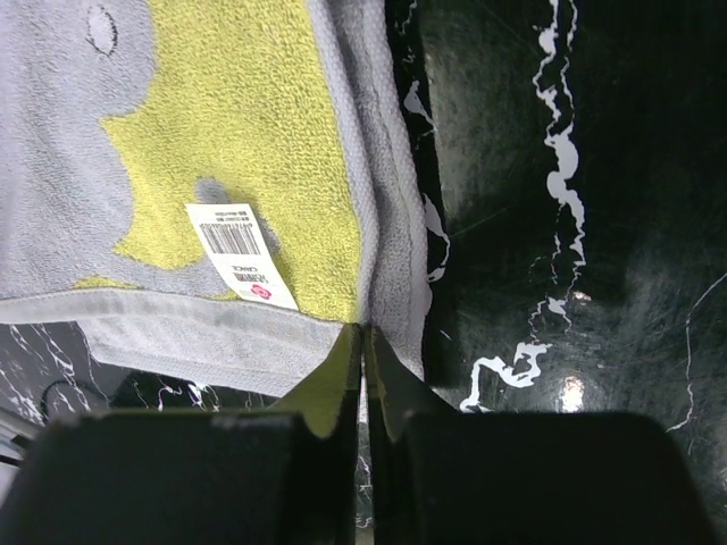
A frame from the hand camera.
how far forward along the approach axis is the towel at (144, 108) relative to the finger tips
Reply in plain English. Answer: Close to 6.0 centimeters.
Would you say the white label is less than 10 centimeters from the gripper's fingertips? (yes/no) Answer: Yes
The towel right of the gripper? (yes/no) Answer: No
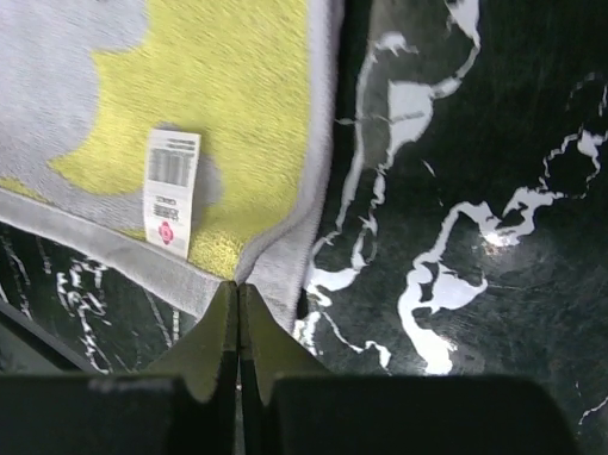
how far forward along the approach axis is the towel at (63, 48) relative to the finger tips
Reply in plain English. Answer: Close to 10.4 centimeters.
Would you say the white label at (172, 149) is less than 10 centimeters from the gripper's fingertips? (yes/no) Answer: Yes
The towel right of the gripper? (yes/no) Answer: No
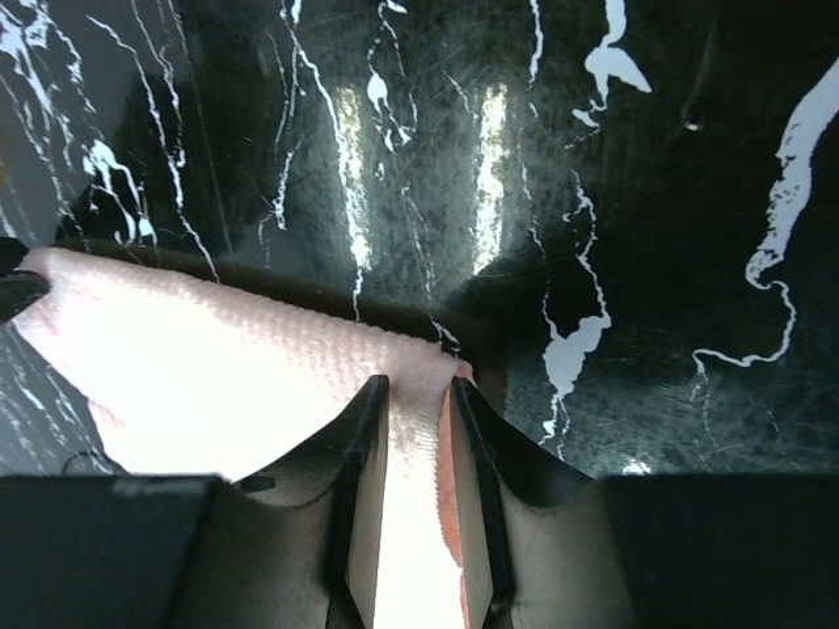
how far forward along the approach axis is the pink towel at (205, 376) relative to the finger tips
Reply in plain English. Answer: Close to 3.9 centimeters.
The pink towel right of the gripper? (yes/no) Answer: No
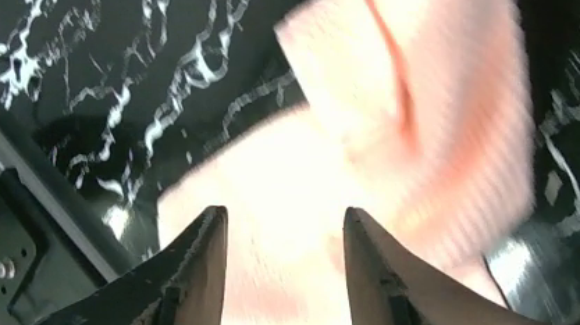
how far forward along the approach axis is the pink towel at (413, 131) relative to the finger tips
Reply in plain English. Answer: Close to 6.6 centimeters.
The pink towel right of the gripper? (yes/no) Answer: Yes
